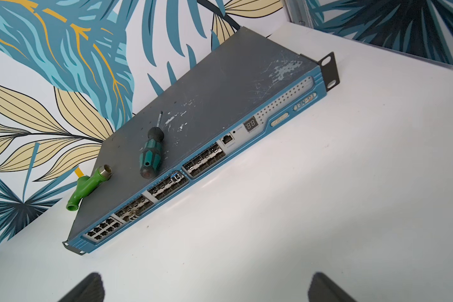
Operator: Should a rope on the green fitting be pulled leftwards to centre it in the frame?
Robot: No
Operator: For a person standing where the camera is and facing the same way, which hand, right or left, is farther from the green fitting?
Robot: Right
